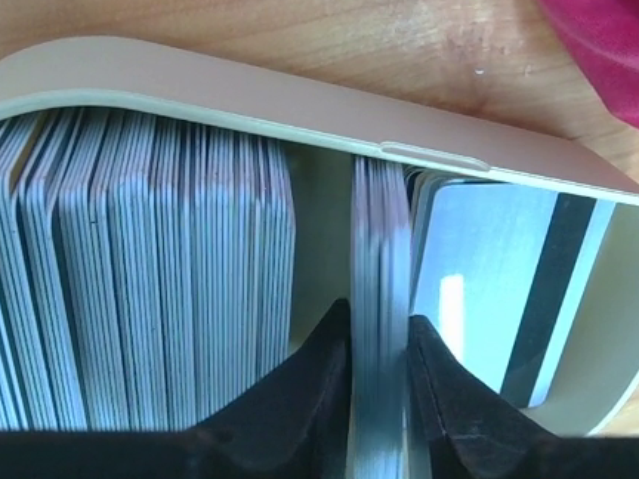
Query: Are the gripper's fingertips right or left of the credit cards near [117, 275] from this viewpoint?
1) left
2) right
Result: 2) right
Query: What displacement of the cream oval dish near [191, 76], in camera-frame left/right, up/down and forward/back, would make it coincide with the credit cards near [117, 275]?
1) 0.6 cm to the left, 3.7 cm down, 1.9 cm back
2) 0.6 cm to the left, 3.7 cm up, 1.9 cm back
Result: 1) 0.6 cm to the left, 3.7 cm down, 1.9 cm back
